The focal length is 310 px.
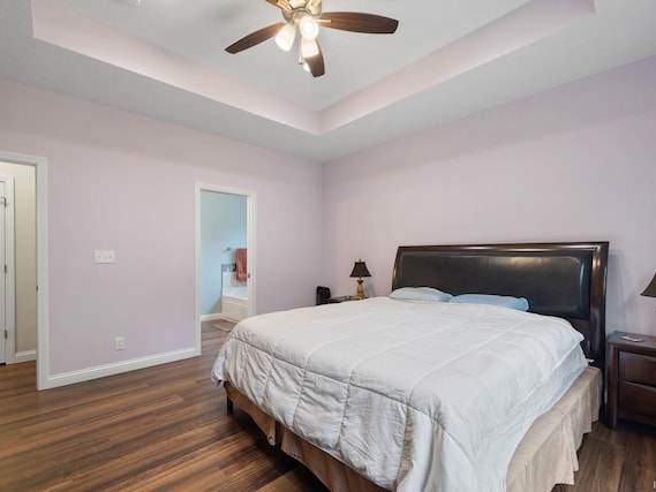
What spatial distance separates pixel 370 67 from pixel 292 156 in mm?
1943

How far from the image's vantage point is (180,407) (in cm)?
238

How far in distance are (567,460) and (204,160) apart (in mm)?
3961

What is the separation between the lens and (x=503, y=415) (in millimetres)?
1258

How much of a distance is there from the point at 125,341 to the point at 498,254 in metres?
3.79

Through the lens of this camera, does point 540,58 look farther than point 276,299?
No

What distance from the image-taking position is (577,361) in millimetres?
2199

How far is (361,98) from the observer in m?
3.33

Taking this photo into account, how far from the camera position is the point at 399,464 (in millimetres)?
1144

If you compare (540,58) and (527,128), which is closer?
(540,58)

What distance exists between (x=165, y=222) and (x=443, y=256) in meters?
3.05

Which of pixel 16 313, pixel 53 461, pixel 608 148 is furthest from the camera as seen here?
pixel 16 313

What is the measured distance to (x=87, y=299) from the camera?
2.86 m

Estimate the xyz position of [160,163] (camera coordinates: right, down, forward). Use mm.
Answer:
(-1839, -910, 3328)

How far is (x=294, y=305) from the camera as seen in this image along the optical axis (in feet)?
15.1

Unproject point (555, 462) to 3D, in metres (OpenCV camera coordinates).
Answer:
(1.09, 1.05, 1.57)

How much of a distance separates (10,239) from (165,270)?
175cm

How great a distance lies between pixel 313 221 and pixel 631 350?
3.68 meters

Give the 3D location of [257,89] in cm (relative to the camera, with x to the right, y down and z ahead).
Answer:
(-74, -164, 323)

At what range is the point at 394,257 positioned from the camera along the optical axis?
404 cm

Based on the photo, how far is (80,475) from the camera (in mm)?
1627

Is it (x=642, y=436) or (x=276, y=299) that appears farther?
(x=276, y=299)

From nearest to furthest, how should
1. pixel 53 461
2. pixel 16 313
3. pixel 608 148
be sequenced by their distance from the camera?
pixel 53 461, pixel 608 148, pixel 16 313
